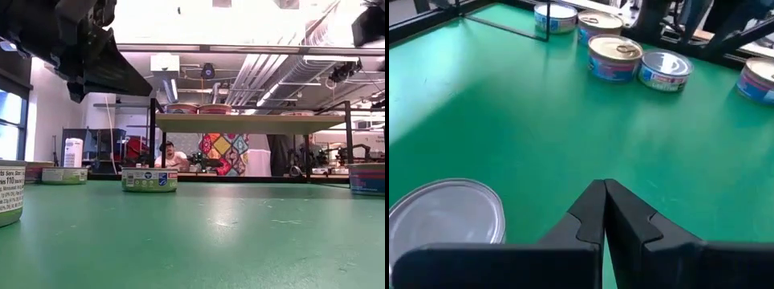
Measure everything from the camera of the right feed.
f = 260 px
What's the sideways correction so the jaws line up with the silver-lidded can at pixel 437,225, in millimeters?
My estimate is 113 millimeters to the left.
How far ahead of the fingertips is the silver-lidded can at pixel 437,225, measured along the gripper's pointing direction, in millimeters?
55 millimeters more.
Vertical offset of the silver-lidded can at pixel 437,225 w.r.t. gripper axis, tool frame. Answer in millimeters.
Nudge it 59 millimeters down.
